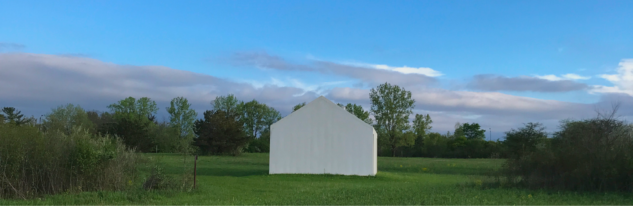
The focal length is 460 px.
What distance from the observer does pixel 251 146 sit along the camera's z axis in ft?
184

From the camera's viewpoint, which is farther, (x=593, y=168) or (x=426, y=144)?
(x=426, y=144)

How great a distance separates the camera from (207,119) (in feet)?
148

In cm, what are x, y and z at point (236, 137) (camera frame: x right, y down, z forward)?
(-767, 326, 4356)

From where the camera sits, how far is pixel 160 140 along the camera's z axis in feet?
187

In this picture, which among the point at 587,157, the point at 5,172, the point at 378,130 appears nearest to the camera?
the point at 5,172

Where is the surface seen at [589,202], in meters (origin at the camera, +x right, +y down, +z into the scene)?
(7.22, 2.63, 12.06)

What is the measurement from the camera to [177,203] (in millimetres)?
11703

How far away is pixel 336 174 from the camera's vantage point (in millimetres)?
22391

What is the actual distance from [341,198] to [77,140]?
772 cm

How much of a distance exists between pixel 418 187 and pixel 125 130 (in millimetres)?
38602

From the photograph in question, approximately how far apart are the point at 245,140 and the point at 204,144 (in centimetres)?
400

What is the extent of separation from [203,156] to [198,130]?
4.73m

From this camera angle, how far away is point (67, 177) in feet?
42.9

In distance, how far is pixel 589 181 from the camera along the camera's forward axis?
1453 centimetres

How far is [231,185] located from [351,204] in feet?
22.9

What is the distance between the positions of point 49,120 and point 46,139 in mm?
36941

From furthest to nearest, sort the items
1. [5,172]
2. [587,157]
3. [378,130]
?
[378,130], [587,157], [5,172]

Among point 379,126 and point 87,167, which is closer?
point 87,167

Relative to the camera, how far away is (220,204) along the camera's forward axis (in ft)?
37.7

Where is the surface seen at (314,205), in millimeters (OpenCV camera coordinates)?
(-37, 2475, 10992)

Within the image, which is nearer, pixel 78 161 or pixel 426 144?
pixel 78 161

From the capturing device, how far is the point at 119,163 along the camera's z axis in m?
13.8
